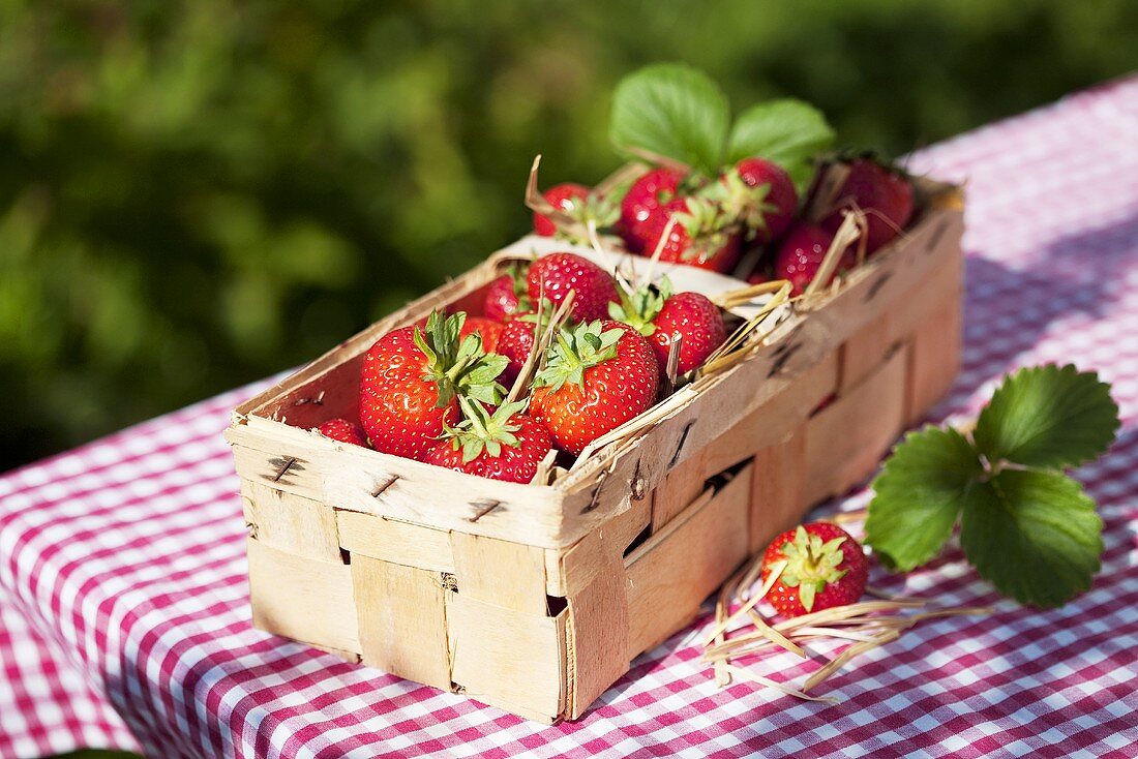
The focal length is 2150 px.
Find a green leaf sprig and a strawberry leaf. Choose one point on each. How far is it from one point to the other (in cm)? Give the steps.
Green leaf sprig: at (1004, 487), depth ~ 62.6 cm
Strawberry leaf: at (1048, 418), depth ~ 63.5 cm
Gap across the image ~ 2.5 cm
Depth gap = 63.5 - 62.6 = 0.9 cm
Straight-line distance = sqrt(gap across the image**2 + depth gap**2) = sqrt(2.5**2 + 0.9**2) = 2.7 cm
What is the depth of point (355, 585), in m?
0.579
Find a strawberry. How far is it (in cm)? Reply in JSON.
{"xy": [423, 384], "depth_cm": 57.0}
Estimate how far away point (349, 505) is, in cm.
56.5
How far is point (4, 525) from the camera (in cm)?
66.4
